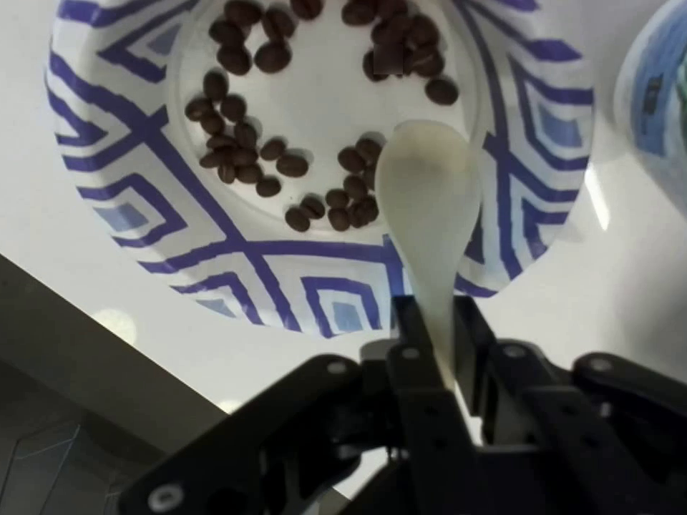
From the patterned white bowl @ (x=339, y=290) to the plastic spoon @ (x=428, y=179) it is seven centimetres.
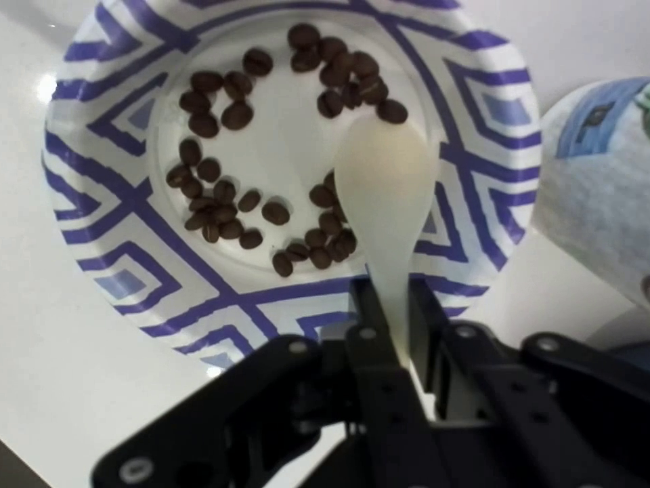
From the plastic spoon @ (x=387, y=184) to the white bowl @ (x=191, y=279) it is eight centimetres.
